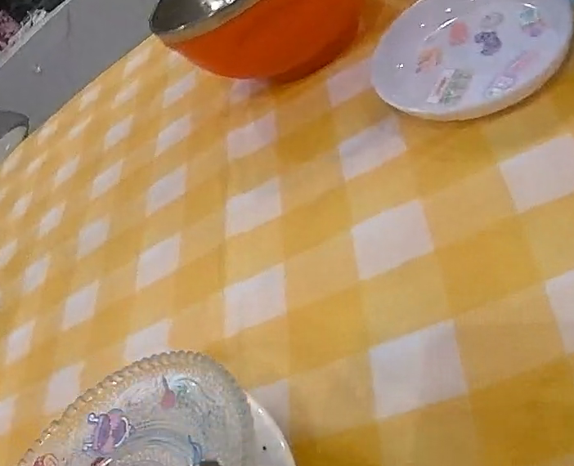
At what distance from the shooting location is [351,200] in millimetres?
247

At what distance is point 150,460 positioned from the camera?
166 millimetres

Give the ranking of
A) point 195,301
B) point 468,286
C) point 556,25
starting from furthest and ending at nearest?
point 195,301 > point 556,25 > point 468,286

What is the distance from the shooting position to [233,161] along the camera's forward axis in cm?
31.7

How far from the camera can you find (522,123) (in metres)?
0.22

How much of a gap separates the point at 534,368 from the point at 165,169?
0.833 ft

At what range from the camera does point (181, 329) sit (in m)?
0.26

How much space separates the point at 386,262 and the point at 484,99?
0.258 feet

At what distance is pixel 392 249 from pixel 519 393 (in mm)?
76

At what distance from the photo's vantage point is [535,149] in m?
0.21

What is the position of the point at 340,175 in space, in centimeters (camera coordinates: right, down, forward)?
(2.3, -2.5, 26.0)

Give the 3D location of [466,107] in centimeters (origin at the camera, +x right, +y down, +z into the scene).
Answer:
(6.9, -5.0, 22.7)

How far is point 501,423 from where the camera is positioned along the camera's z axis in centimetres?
15.7

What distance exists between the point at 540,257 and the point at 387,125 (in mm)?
103

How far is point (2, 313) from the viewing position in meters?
0.39

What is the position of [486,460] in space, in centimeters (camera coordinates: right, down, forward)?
(5.6, 6.0, 15.3)

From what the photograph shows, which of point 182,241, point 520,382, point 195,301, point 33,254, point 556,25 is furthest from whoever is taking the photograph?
point 33,254

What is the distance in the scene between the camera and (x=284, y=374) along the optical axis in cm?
21.3

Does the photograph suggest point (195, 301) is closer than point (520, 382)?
No

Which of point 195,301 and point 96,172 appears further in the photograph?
point 96,172

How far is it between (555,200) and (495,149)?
36 millimetres

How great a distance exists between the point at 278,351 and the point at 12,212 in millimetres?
363
